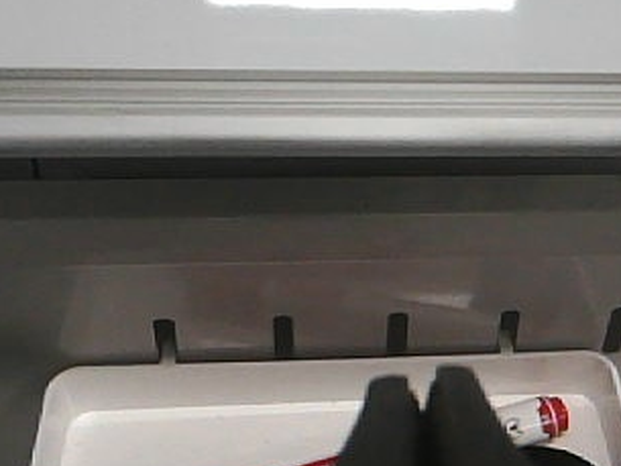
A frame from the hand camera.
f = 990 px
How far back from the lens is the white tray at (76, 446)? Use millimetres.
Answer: Roughly 358 millimetres from the viewpoint.
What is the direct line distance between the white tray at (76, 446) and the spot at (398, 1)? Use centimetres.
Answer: Around 20.0 centimetres.
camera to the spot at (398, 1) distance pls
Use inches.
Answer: The spot at (398, 1) sits about 9.6 inches away.
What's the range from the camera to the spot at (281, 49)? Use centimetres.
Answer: About 24.6 centimetres from the camera.
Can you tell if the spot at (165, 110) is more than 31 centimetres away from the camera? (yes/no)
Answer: No.
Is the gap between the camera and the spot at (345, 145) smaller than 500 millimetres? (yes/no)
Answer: Yes.
